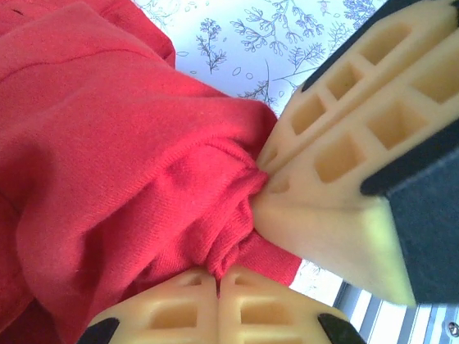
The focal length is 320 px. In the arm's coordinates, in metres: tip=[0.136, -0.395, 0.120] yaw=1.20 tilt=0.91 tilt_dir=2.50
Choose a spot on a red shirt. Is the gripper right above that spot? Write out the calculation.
Red shirt: at (104, 177)
Where the gripper would land: (159, 291)
Gap right in the image ≈ -0.035 m
Gap up in the image ≈ 0.024 m
Image right, in the arm's axes = (cos(yaw), sin(yaw)) = (cos(1.20), sin(1.20)) = (0.362, 0.932)
Image up, in the arm's axes = (-sin(yaw), cos(yaw)) = (-0.932, 0.362)
Move = gap right * image right + gap up * image up = -0.035 * (0.362, 0.932) + 0.024 * (-0.932, 0.362) = (-0.035, -0.024) m
Goal = tip + move = (0.136, -0.395) + (-0.035, -0.024) = (0.101, -0.419) m
Length of the move = sqrt((-0.035)^2 + (-0.024)^2) = 0.042 m
Lined up (within 0.02 m)? 0.042 >= 0.02, so no
